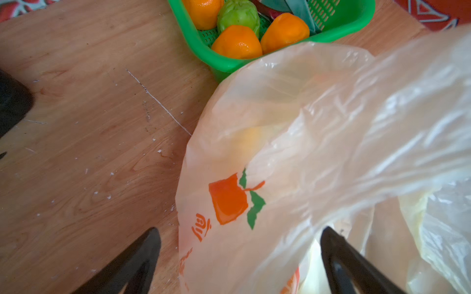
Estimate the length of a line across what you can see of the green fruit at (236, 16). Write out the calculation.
True size ≈ 6.3 cm
Opposite edges: (217, 15), (259, 19)
Size in pixels = √((259 − 217)² + (19 − 15)²) = 42 px
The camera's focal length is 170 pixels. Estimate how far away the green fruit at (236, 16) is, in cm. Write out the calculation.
Distance = focal length × true size / size in pixels = 170 × 6.3 / 42 = 25.5 cm
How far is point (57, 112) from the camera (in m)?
0.237
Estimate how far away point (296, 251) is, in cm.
7.3
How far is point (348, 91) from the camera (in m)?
0.068
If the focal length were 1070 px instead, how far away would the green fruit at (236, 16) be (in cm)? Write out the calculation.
Distance = focal length × true size / size in pixels = 1070 × 6.3 / 42 = 160.5 cm
